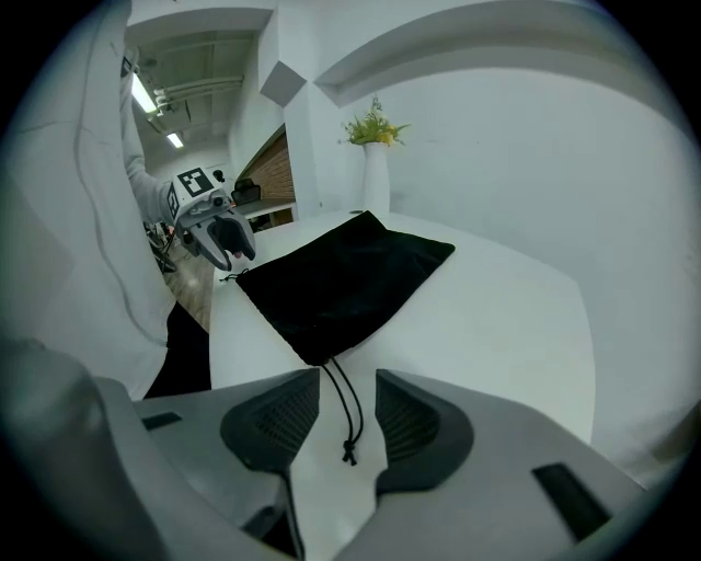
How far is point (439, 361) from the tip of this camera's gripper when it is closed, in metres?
0.099

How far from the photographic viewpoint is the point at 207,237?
217 mm

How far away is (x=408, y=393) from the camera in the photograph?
0.232 ft

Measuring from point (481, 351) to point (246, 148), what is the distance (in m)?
3.444

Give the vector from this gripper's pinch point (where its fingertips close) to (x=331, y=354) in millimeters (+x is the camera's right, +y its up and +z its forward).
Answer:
(-11, -15, 45)

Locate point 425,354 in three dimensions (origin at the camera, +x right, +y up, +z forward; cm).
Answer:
(7.3, -6.8, 14.4)

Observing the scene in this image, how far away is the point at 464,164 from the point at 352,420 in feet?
2.439

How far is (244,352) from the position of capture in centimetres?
15.4

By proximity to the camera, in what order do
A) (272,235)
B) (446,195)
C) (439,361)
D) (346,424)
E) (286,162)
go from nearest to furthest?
(346,424)
(439,361)
(272,235)
(446,195)
(286,162)

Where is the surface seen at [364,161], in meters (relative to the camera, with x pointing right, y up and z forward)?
(0.078, 0.663, 0.777)

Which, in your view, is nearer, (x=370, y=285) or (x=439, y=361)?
(x=439, y=361)

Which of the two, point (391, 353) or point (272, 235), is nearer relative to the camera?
point (391, 353)

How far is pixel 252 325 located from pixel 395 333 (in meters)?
0.171

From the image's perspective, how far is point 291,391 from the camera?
0.073 m

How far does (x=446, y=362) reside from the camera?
0.134 m

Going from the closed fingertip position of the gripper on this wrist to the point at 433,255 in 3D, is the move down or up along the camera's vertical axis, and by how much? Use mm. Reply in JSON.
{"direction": "up", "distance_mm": 105}

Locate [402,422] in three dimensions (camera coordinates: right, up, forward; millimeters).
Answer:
(29, -75, 72)

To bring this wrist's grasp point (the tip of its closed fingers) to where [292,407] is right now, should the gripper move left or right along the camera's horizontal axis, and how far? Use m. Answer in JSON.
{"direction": "left", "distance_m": 0.022}

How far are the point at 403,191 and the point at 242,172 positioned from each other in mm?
3787

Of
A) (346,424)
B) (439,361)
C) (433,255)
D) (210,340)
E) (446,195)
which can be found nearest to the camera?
(346,424)

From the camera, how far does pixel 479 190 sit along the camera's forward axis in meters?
0.446

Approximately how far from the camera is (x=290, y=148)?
933mm

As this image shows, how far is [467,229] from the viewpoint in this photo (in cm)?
54.5

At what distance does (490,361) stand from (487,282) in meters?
0.151

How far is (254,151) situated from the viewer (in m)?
1.743

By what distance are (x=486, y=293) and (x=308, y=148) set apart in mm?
1084

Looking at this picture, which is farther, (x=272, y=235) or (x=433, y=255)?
(x=272, y=235)
